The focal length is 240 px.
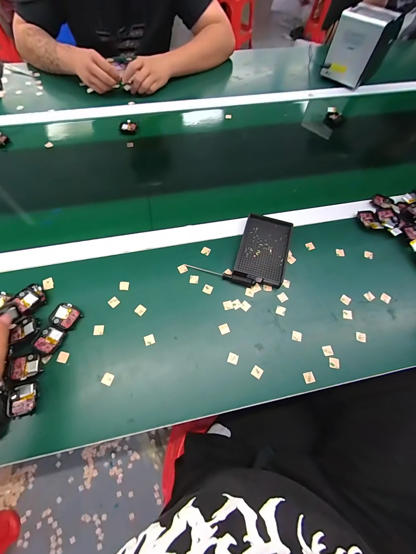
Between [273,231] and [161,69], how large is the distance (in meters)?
0.60

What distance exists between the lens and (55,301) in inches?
16.19

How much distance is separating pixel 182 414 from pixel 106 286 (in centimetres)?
24.7

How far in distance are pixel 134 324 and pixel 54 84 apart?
79.4 cm

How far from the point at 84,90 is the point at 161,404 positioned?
869 mm

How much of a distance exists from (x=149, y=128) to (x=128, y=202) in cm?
36.7

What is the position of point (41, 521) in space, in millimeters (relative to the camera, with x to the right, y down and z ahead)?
(-569, 835, 818)

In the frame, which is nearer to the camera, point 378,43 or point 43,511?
point 378,43

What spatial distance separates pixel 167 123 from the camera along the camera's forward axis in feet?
3.03

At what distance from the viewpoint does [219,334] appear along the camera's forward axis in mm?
398

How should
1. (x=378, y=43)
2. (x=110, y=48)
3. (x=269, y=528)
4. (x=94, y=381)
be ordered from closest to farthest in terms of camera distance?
(x=269, y=528), (x=94, y=381), (x=378, y=43), (x=110, y=48)

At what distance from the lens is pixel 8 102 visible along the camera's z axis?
68.7 cm

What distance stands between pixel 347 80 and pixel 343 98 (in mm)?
44

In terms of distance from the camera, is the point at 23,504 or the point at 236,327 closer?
the point at 236,327

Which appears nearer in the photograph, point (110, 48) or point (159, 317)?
point (159, 317)

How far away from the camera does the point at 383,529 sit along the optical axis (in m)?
0.35

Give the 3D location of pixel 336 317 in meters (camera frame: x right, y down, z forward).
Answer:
(0.224, 0.071, 0.419)

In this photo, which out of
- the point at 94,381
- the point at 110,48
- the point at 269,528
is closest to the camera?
the point at 269,528

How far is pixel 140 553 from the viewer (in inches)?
7.61

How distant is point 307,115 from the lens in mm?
895

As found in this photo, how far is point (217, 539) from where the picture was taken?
0.637 ft

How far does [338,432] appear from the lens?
1.332 feet

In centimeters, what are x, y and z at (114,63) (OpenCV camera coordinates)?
(-30.9, -71.1, 79.7)
